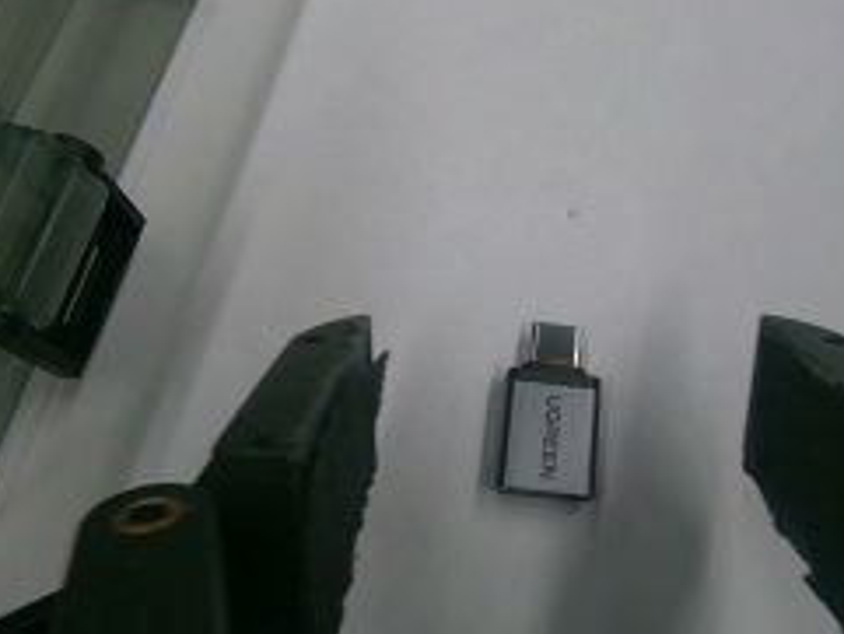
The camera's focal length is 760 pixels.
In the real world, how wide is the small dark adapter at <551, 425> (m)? 0.013 m.
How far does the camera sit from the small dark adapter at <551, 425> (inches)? 4.5 in.
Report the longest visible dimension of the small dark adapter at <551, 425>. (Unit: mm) 27 mm.
